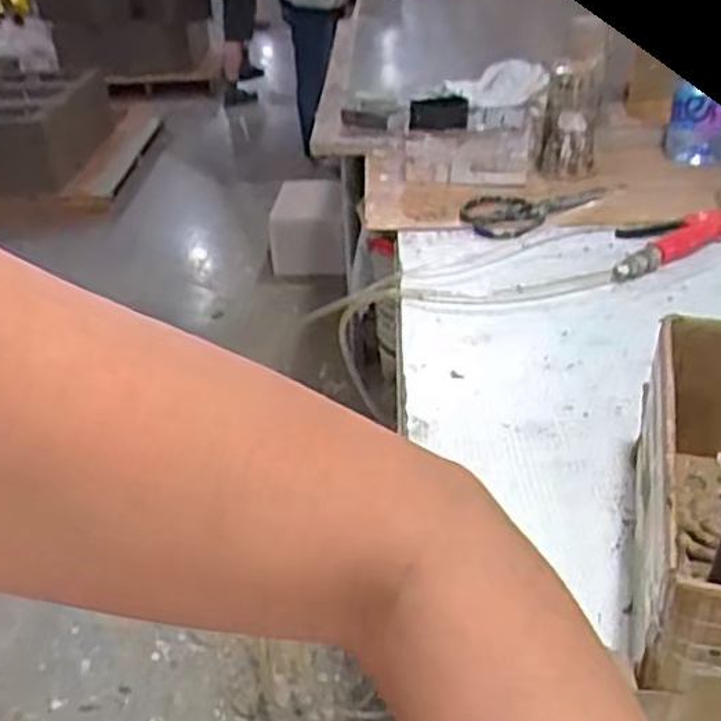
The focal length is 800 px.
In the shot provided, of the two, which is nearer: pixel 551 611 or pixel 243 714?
pixel 551 611

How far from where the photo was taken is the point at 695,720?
40.5cm

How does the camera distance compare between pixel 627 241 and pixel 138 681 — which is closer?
pixel 627 241

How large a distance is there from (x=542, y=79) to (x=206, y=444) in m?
1.151

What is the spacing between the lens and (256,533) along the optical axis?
0.209m

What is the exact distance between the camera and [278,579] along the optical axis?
215mm

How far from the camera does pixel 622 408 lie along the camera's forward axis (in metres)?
0.671

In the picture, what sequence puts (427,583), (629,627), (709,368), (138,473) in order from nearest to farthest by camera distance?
(138,473) < (427,583) < (629,627) < (709,368)

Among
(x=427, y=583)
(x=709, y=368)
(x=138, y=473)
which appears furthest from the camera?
(x=709, y=368)

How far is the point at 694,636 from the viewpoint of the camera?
37.7 centimetres

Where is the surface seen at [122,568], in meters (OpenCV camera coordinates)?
(-0.059, 0.052, 0.197)

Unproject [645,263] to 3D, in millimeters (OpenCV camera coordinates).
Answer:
(307, -105, 858)

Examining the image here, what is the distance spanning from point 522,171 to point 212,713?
1056 mm

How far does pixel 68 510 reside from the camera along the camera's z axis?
0.607 ft

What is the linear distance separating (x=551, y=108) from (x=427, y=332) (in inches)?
17.66

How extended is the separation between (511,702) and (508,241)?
759mm

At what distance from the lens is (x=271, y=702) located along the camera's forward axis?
55.81 inches

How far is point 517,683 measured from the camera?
0.235 metres

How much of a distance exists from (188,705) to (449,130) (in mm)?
1078

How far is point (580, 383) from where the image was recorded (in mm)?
708

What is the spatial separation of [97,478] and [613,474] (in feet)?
1.621

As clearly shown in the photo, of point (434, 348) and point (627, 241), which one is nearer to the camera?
point (434, 348)

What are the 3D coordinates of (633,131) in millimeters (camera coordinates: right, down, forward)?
(396, -332, 1153)
